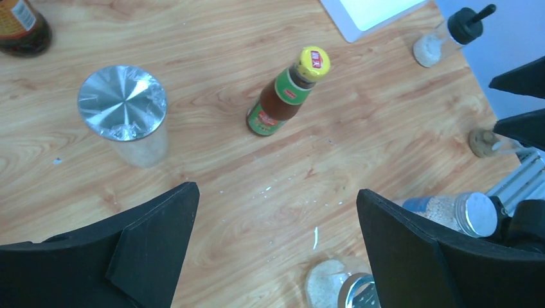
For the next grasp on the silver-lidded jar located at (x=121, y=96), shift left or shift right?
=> Left, as far as I can tell.
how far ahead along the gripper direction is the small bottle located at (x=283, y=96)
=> The small bottle located at (x=283, y=96) is 17.1 cm ahead.
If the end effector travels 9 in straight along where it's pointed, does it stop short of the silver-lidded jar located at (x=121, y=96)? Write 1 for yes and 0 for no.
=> 0
